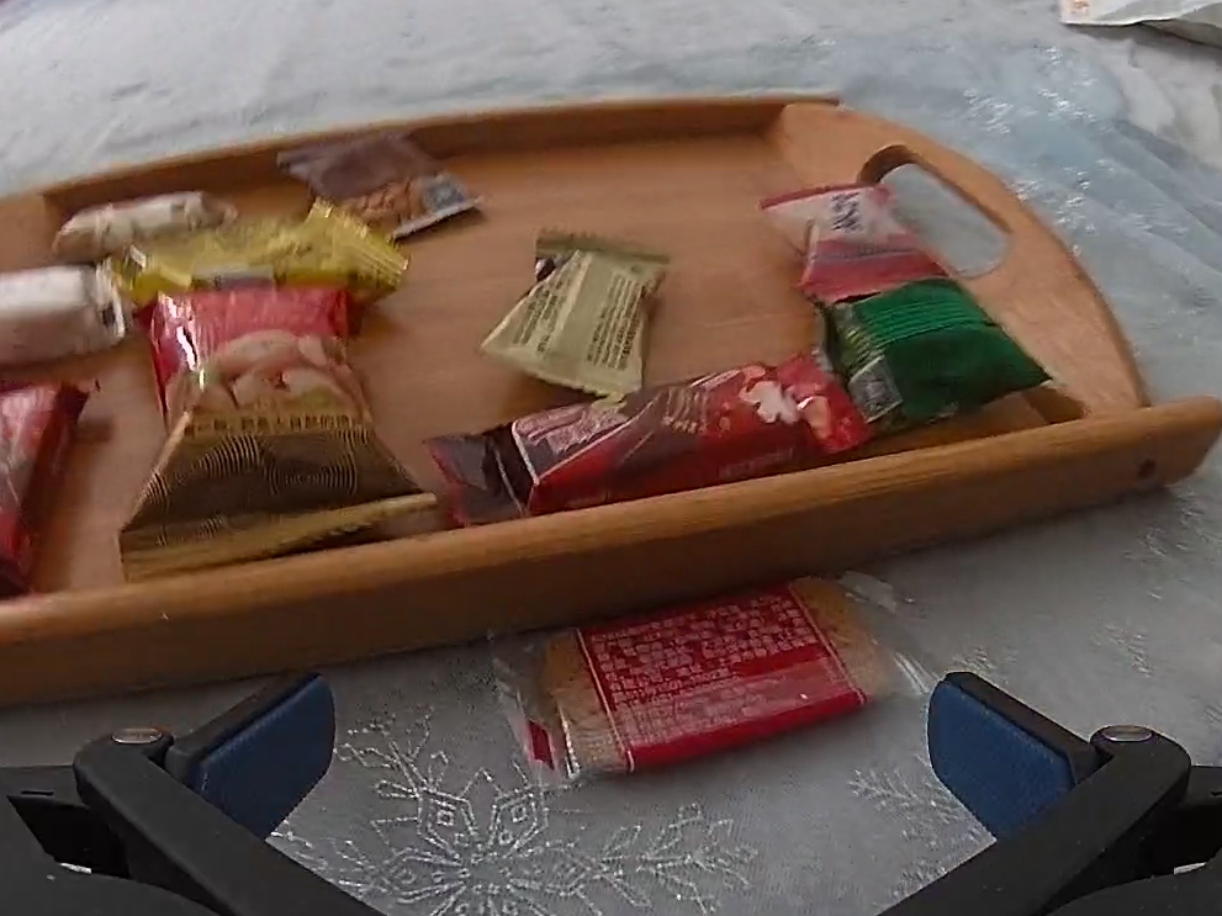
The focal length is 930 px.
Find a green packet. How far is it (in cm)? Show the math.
Pixel: (929, 351)
Opposite edges: (914, 282), (951, 415)
Apparent size = √((951 − 914)² + (415 − 282)²) = 138 px
True size ≈ 3.5 cm
Depth = focal length × true size / apparent size = 930 × 3.5 / 138 = 23.6 cm
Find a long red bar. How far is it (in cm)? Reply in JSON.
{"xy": [645, 438], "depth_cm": 19.9}
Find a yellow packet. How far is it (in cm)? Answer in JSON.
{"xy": [263, 259], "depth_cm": 25.6}
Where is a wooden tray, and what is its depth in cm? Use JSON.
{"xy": [448, 598], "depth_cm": 16.7}
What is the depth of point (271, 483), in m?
0.17
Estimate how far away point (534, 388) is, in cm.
23.9
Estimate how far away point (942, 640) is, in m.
0.18
